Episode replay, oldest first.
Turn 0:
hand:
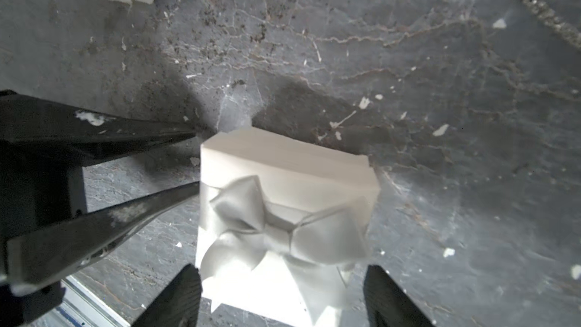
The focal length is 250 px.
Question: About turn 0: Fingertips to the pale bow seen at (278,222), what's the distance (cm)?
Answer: Around 2.0 cm.

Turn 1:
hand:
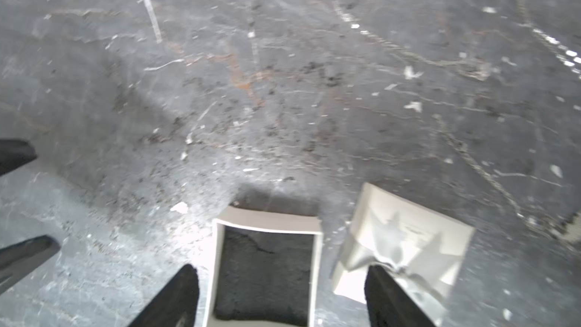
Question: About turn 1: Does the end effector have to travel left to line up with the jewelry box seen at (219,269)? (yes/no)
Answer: Yes.

